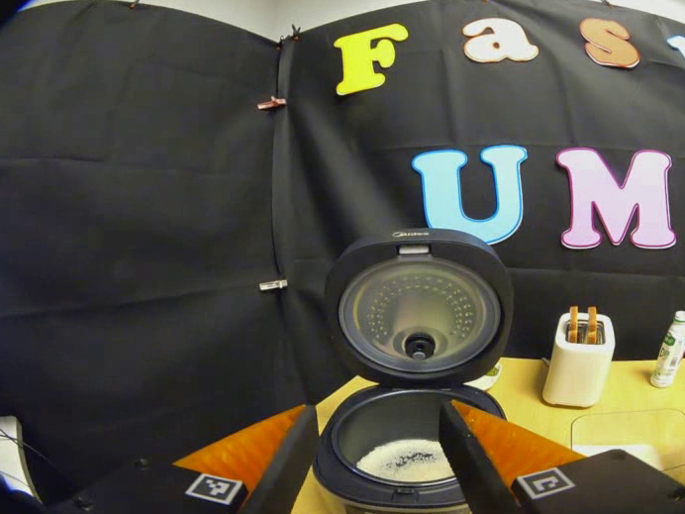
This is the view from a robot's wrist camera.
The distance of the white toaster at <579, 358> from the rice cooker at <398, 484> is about 44.2 centimeters.
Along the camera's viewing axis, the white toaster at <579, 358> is 43.7 centimeters out.
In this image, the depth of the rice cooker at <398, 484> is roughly 22.6 centimeters.
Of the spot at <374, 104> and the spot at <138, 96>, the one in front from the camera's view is the spot at <138, 96>.
